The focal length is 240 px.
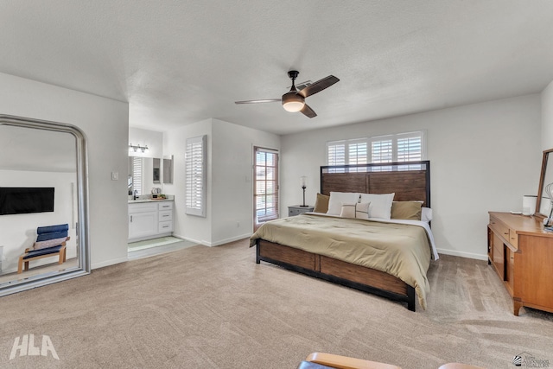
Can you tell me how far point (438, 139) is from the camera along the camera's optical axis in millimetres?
4441

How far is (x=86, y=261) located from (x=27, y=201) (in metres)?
1.09

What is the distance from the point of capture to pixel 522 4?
1834 mm

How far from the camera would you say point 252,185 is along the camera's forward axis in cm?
593

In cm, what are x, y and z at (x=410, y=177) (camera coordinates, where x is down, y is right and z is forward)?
(-13, 257, 464)

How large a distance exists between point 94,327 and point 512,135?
601cm

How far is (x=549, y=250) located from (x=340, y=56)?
2.74 meters

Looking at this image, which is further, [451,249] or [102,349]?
[451,249]

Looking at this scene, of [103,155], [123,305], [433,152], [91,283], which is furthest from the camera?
[433,152]

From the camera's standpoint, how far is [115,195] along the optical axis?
3945 millimetres

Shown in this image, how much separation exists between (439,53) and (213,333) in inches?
138

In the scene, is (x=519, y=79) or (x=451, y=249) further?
(x=451, y=249)

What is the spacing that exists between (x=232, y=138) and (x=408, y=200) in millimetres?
3841

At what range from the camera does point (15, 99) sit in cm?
305

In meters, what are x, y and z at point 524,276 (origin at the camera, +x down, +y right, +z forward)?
(0.90, 2.44, 2.38)

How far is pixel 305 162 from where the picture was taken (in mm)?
6219

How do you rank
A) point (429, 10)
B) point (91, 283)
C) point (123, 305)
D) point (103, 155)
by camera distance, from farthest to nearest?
point (103, 155), point (91, 283), point (123, 305), point (429, 10)

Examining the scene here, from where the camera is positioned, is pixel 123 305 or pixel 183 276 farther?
pixel 183 276

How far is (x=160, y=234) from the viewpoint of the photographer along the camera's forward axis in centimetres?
570

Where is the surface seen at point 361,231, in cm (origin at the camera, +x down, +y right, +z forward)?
(64, 117, 332)

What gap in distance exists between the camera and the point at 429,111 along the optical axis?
452 cm

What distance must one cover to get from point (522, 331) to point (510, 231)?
3.27ft

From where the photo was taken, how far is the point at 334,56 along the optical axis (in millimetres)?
2551
